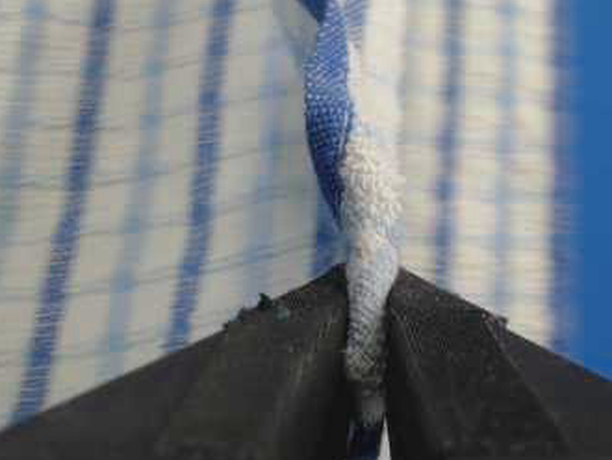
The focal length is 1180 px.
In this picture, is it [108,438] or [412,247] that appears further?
[412,247]

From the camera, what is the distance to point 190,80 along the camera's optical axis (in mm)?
266

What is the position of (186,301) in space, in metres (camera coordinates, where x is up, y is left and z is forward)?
(-0.014, 0.024, 0.240)

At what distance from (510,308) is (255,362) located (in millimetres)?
151

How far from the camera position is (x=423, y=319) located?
0.429ft

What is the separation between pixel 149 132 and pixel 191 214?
22 millimetres

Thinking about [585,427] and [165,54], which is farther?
[165,54]

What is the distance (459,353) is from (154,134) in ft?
0.497

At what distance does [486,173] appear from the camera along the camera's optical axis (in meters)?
0.271

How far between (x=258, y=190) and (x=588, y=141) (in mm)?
83

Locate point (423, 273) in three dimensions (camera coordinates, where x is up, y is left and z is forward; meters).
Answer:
(-0.010, -0.026, 0.257)

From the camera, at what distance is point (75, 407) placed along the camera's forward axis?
102 millimetres

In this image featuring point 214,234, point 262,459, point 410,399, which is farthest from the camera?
point 214,234

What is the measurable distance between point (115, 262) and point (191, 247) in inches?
0.63

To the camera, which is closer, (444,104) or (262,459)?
(262,459)

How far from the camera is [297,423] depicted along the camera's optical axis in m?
0.101

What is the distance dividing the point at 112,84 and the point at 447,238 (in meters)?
0.082

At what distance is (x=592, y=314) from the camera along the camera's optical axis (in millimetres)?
261

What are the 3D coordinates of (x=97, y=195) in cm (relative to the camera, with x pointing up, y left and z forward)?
(0.7, 4.3, 24.8)

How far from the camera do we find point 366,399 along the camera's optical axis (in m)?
0.137

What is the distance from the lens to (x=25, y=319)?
0.232 m

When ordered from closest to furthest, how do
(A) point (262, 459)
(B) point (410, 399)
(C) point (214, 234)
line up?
(A) point (262, 459) < (B) point (410, 399) < (C) point (214, 234)

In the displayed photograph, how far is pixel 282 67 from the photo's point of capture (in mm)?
270
